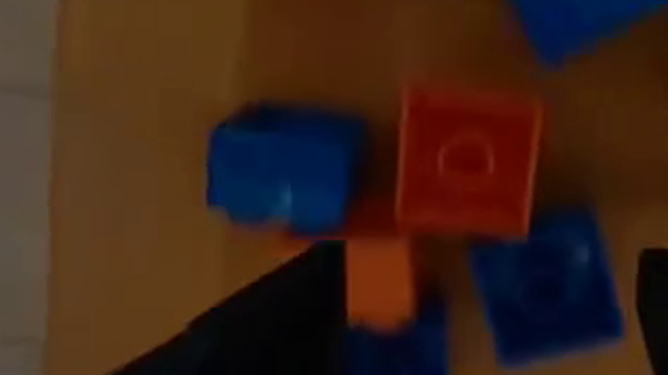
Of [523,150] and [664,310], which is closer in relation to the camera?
[664,310]

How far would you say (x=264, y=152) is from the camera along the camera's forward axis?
15.6cm

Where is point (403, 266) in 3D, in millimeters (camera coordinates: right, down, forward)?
(16, 18, 157)

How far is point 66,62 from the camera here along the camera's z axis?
0.645ft

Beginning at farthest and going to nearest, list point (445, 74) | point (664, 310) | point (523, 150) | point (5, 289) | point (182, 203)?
point (5, 289) > point (182, 203) > point (445, 74) > point (523, 150) > point (664, 310)

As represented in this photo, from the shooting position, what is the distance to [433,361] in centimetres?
17.2

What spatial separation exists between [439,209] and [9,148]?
0.416 ft

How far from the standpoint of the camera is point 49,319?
0.727ft

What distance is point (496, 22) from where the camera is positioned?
0.168 m

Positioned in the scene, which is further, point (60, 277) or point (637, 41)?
point (60, 277)

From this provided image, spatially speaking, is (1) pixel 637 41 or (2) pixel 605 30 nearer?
(2) pixel 605 30

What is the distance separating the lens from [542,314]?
159 millimetres

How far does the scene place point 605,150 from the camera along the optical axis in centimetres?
17.0

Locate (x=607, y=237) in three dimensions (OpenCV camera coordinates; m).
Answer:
(0.073, 0.013, 0.176)

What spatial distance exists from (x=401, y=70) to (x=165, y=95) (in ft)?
0.213

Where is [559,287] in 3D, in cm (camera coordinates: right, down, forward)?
(5.3, 2.4, 15.7)

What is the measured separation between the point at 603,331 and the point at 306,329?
10.1cm

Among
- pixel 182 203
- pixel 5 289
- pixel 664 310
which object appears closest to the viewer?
pixel 664 310

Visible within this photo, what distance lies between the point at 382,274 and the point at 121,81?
0.301ft

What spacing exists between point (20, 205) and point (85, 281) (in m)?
0.029

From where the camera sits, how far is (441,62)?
17.4 cm

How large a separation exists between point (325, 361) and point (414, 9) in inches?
4.13

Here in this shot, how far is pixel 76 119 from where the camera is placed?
0.201 meters
